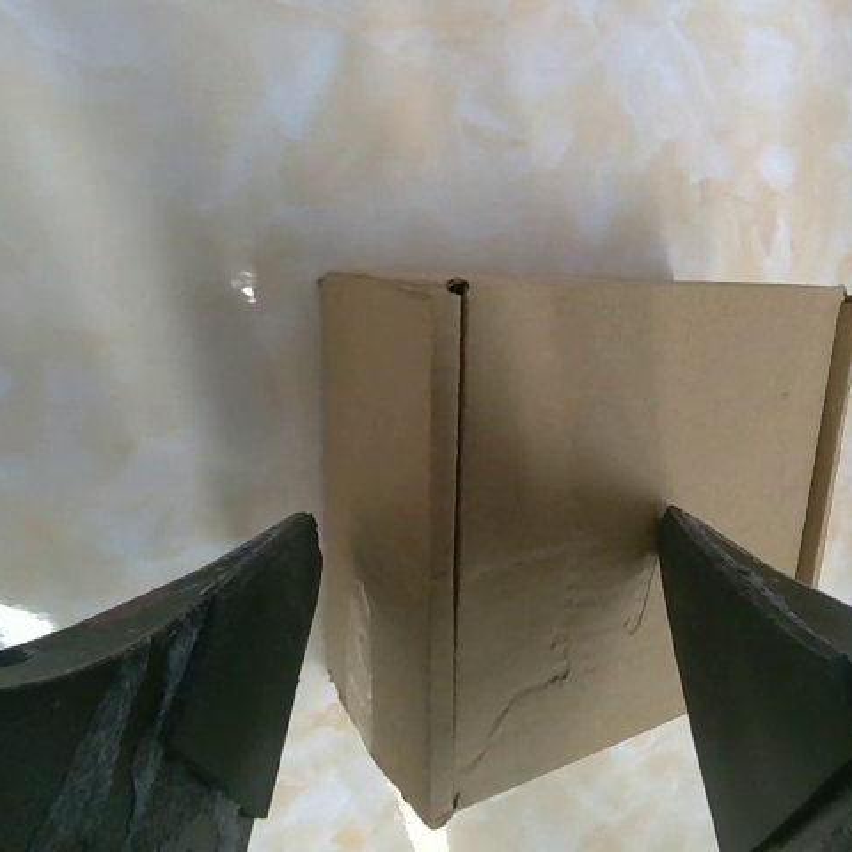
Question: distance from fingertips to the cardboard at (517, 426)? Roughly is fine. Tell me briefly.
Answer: Measured from the fingertips, the cardboard at (517, 426) is 3 centimeters away.

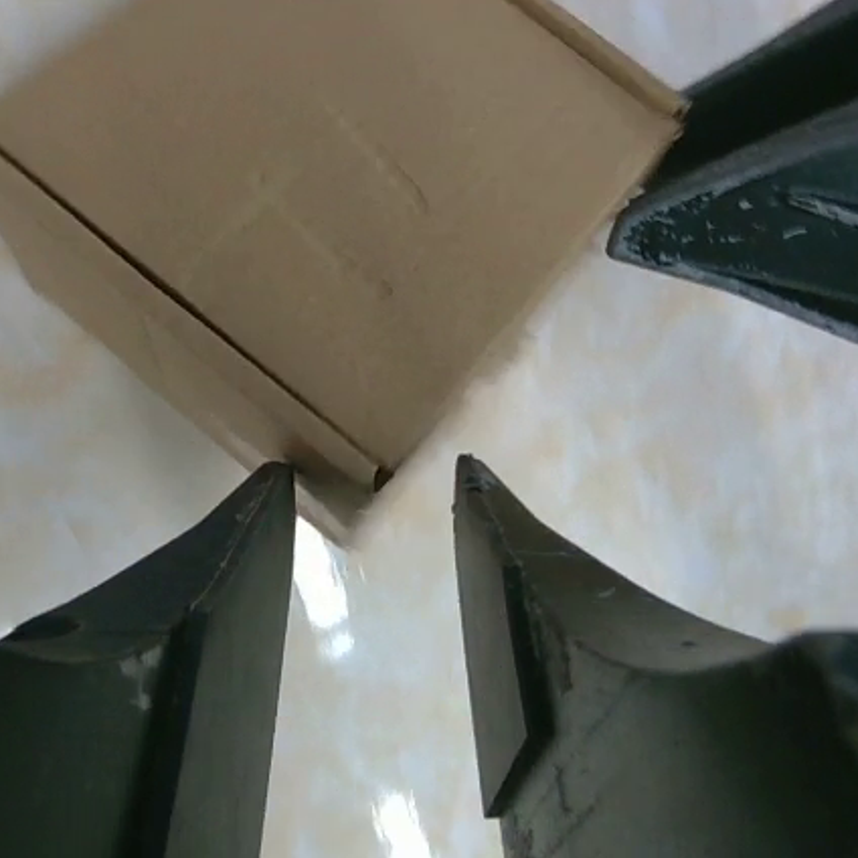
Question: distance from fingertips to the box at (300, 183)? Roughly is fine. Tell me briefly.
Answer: Measured from the fingertips, the box at (300, 183) is 6 centimeters away.

